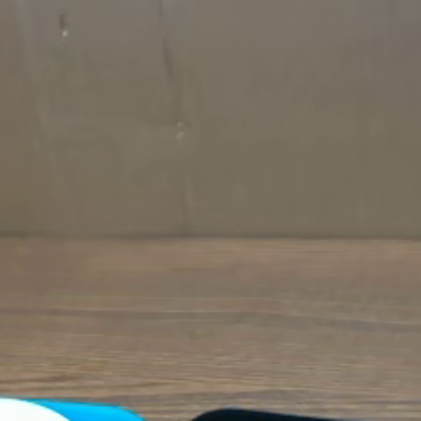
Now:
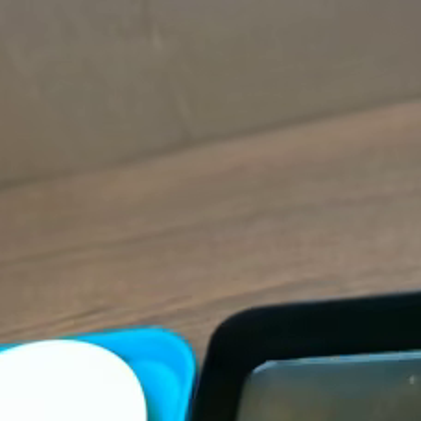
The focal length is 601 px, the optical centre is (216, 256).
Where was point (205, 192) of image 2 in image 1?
[195, 284]
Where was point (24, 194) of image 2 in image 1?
[14, 246]
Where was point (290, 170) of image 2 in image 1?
[281, 281]
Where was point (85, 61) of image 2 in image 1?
[107, 136]
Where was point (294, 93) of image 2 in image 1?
[297, 209]
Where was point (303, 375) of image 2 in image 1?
out of view
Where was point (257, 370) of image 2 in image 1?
out of view
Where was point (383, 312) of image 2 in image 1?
out of view
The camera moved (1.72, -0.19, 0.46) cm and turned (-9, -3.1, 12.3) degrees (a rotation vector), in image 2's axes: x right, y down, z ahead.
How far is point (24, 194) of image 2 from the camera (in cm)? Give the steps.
Match in image 1: (14, 246)
Lens distortion: small
Corrected for the turn = (14, 246) rotated by (9, 3.1, -12.3) degrees = (40, 192)
Disparity in x = 40 - 24 = 16 px
Pixels from centre = 40 - 216 = -176 px
Depth = (focal length * move right - pixels from centre * move ahead) / disparity = (601 * 1.72 - (-176) * 0.46) / 16 = (1033.72 - (-80.96)) / 16 = 1114.68 / 16 = 69.7 cm
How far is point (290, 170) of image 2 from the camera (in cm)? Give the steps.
Match in image 1: (281, 281)
Lens distortion: small
Corrected for the turn = (281, 281) rotated by (9, 3.1, -12.3) degrees = (308, 169)
Disparity in x = 308 - 290 = 18 px
Pixels from centre = 308 - 216 = 92 px
Depth = (focal length * move right - pixels from centre * move ahead) / disparity = (601 * 1.72 - 92 * 0.46) / 18 = (1033.72 - 42.32) / 18 = 991.4 / 18 = 55.1 cm
